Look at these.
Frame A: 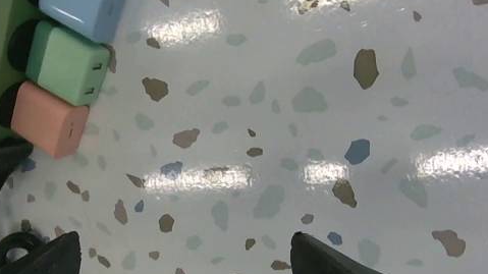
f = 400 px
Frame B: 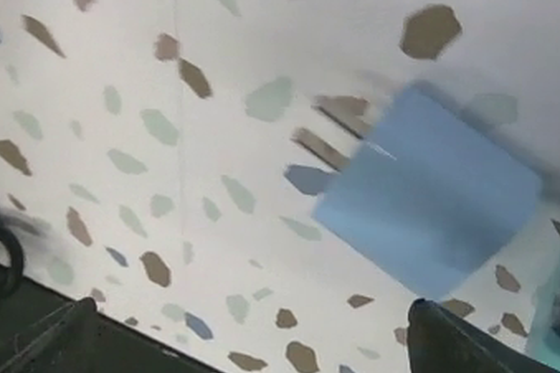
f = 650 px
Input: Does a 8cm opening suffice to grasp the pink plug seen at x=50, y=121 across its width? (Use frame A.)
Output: Yes.
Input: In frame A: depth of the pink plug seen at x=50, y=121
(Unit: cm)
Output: 27
